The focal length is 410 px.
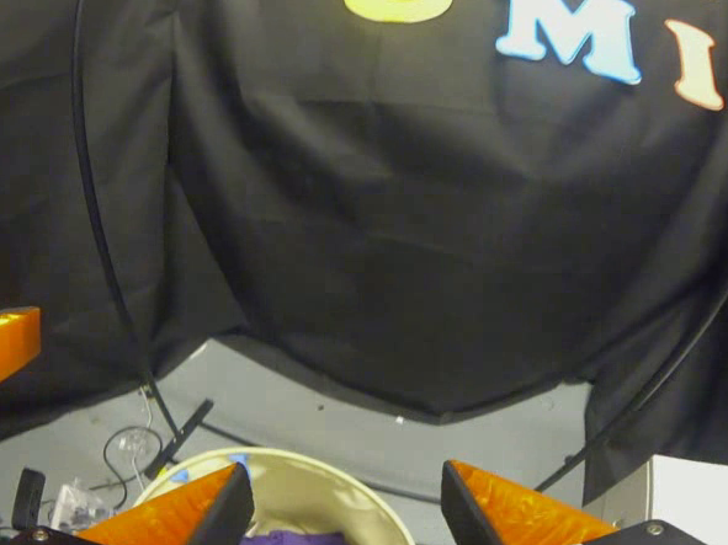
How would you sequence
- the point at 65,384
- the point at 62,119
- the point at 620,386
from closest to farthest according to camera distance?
the point at 62,119 < the point at 65,384 < the point at 620,386

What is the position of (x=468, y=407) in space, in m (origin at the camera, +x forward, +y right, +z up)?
(1.175, 0.343, -0.492)

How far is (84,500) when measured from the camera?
0.566 m

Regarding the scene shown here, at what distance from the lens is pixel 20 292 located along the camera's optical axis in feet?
2.270

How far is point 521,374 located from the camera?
3.698 ft

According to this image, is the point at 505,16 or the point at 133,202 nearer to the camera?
the point at 505,16

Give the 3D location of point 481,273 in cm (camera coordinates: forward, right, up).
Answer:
(96.3, 29.5, -0.2)

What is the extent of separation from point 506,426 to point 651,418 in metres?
0.459

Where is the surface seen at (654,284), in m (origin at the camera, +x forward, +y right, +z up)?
(0.918, 0.843, -0.027)

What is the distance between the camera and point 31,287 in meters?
0.722

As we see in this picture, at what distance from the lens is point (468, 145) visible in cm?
83.7

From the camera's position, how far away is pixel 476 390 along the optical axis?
1164 millimetres

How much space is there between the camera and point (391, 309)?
41.52 inches

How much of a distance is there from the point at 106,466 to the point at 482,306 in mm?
1125

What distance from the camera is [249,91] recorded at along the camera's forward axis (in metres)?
0.877

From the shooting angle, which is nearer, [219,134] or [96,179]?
[96,179]

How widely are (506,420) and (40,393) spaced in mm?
1393

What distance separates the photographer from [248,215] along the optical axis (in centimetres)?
101.5

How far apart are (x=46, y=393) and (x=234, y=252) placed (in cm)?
73.2

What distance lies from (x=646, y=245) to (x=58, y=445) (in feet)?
5.723

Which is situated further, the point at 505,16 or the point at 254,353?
the point at 254,353

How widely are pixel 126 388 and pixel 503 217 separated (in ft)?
3.848

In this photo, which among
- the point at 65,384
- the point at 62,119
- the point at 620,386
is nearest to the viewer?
the point at 62,119
